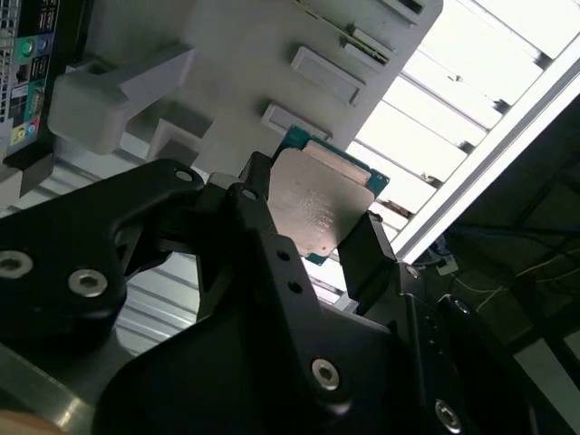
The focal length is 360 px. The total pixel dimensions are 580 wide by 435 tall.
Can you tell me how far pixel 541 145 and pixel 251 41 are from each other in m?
1.179

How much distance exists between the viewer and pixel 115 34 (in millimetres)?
266

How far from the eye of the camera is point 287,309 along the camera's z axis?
0.229 feet

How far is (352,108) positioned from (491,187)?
1.103 m

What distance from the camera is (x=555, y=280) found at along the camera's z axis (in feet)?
4.599

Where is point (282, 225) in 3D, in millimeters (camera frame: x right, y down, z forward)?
(-3, 4, 150)

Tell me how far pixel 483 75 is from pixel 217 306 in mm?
283

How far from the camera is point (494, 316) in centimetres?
154.2

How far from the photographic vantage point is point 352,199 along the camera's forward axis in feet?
0.468

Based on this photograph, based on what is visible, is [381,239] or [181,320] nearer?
[381,239]

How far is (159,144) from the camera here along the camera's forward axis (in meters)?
0.274

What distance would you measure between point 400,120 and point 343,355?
26.5cm

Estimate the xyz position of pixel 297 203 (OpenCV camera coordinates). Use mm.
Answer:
(4, -5, 144)

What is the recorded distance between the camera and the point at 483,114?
291 millimetres

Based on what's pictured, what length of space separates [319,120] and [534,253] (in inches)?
54.64

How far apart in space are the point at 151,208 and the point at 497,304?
171.7 centimetres

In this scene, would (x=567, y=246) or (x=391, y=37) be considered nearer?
(x=391, y=37)

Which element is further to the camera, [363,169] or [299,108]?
[299,108]

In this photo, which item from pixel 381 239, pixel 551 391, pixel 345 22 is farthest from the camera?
pixel 551 391

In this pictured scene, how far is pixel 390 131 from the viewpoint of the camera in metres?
0.301

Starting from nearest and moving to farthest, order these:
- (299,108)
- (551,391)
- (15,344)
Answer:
(15,344)
(299,108)
(551,391)

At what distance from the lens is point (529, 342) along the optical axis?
1583mm

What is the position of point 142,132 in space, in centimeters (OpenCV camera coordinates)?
(-12.6, -7.1, 30.8)
